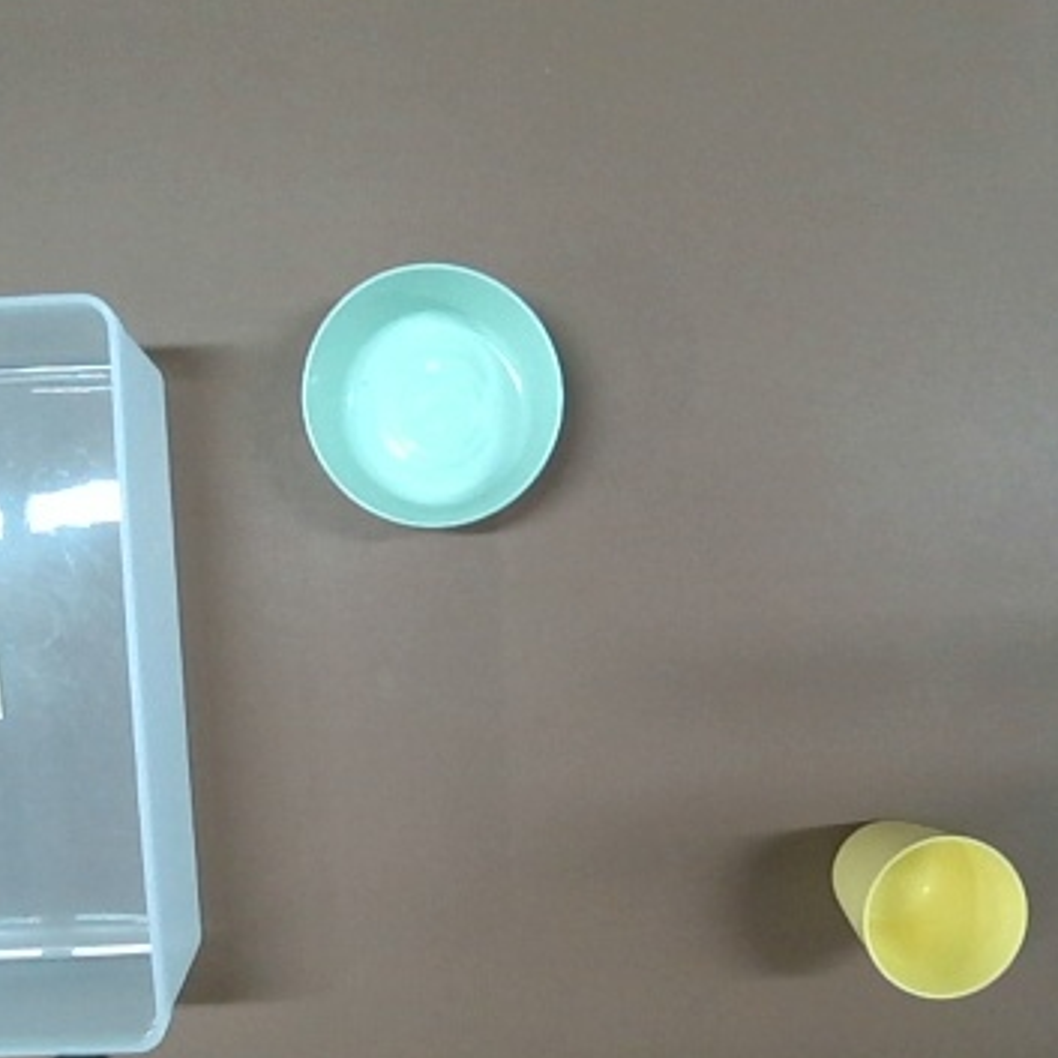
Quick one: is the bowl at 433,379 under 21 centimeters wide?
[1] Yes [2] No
[1]
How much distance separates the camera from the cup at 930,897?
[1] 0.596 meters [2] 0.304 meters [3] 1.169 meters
[1]
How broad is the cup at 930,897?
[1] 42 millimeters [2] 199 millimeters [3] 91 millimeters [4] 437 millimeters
[3]
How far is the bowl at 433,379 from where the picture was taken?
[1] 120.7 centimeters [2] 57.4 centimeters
[2]
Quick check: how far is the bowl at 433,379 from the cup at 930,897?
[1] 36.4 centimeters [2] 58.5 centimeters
[1]
